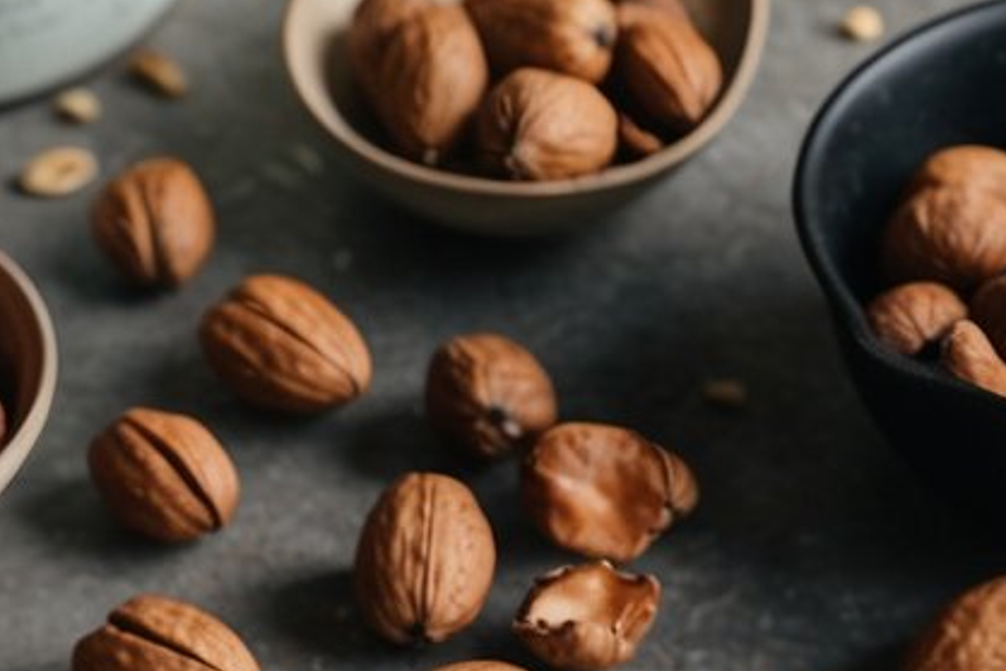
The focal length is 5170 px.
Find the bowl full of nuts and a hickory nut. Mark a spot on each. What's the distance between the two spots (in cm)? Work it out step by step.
Bowl full of nuts: at (528, 49), depth ≈ 107.2 cm
Hickory nut: at (169, 669), depth ≈ 98.5 cm
Offset in the image plane ≈ 14.4 cm
Depth offset = 107.2 - 98.5 = 8.7 cm
Distance = √(offset in the image plane² + depth offset²) = √(14.4² + 8.7²) = 16.8 cm
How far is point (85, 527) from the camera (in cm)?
103.8
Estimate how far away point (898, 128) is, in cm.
103.6
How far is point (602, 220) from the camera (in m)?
1.085
